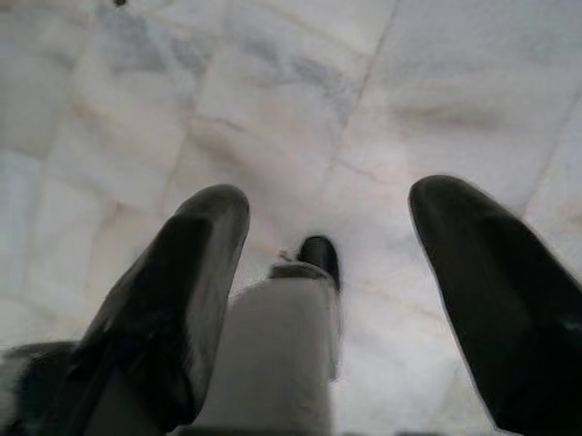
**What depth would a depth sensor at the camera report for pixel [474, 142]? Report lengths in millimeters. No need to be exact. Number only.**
604

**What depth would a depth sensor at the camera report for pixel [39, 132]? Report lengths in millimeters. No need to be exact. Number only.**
790

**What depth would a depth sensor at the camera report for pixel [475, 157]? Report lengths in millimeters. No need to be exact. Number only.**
604

